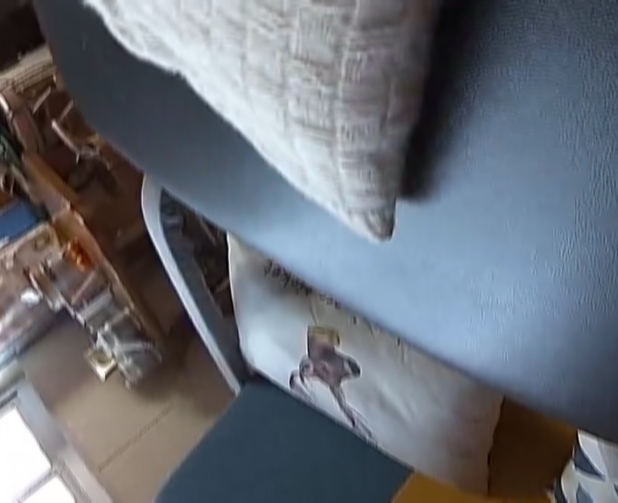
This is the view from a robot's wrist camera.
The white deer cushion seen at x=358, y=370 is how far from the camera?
31.2 in.
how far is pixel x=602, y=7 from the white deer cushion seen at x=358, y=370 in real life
26.4 in.
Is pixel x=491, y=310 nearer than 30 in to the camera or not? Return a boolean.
True
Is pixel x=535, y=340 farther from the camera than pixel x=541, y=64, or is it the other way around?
Pixel x=535, y=340.
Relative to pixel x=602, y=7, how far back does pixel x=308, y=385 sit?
28.0 in.
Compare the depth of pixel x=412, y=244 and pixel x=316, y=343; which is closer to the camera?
Pixel x=412, y=244.
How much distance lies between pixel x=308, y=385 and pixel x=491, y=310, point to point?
22.7 in.
